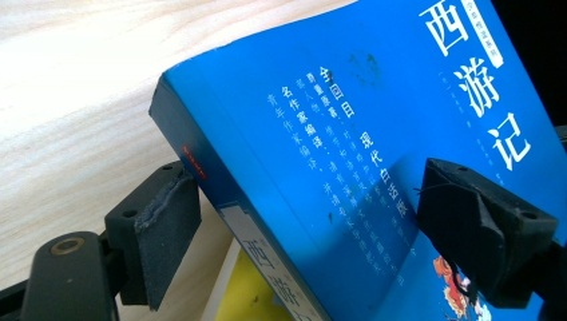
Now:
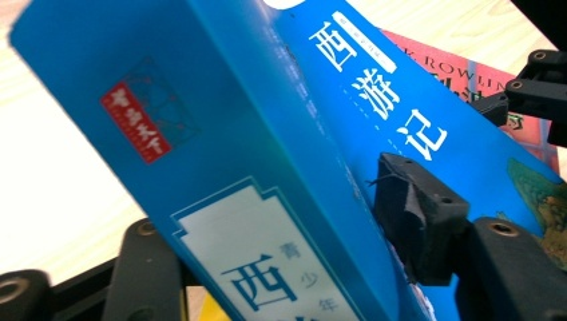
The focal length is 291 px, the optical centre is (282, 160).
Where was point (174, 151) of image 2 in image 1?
moved
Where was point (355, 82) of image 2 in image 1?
[458, 70]
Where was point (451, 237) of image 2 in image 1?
on the gripper
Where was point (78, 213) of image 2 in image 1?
[28, 172]
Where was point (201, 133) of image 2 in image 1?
moved
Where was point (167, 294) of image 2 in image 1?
on the gripper
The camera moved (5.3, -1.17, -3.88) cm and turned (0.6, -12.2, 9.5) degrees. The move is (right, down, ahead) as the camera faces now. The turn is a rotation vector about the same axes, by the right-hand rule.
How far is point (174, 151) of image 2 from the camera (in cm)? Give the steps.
Match in image 1: it moved, so can't triangulate
Estimated depth ≈ 5.5 cm
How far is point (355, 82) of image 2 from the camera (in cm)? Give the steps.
Match in image 1: (458, 70)
Lens distortion: small
With the camera's turn undone = (458, 70) rotated by (-0.6, 12.2, -9.5) degrees = (534, 20)
Parallax in x = 534 - 355 = 179 px
Pixels from centre = 534 - 282 = 252 px
Depth = (focal length · move right - pixels from centre · move ahead) / parallax = (291 · 5.3 - 252 · (-3.88)) / 179 = (1542.3 - (-977.76)) / 179 = 2520.06 / 179 = 14.1 cm
